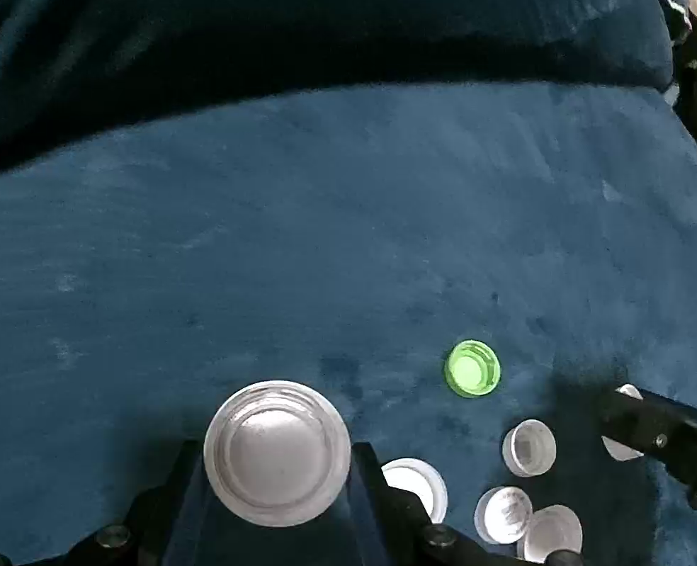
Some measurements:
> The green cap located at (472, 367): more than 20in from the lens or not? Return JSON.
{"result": false}
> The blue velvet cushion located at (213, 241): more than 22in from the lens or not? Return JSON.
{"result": false}
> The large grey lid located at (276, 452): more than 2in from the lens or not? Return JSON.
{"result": true}
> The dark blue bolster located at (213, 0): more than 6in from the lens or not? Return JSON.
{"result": true}
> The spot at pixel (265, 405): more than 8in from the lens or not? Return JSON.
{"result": false}
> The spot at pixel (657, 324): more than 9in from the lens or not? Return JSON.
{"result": true}
